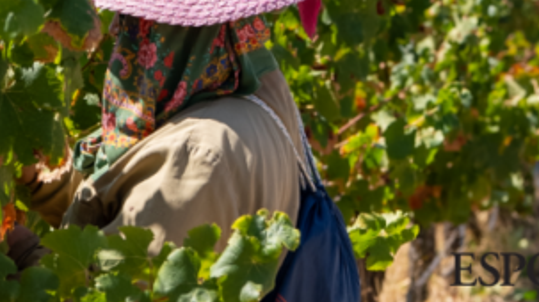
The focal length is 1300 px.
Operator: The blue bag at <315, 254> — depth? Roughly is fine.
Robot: ~2.0 meters
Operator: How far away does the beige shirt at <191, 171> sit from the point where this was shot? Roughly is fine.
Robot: ~1.9 meters
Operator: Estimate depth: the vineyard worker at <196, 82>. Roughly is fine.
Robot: ~2.0 meters
